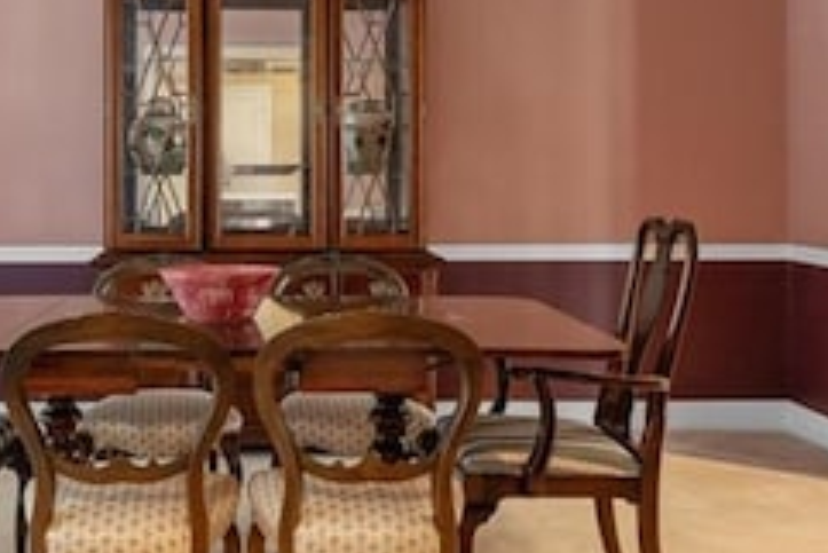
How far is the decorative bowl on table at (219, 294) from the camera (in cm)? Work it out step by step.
Endpoints: (160, 274), (275, 278)
Physical size: about 27.1 cm
Size in the image = sqrt((275 - 160)^2 + (278 - 274)^2) = 115 px
Focal length: about 1180 px
Distance from the camera = focal length * physical size / size in the image = 1180 * 27.1 / 115 = 278.1 cm
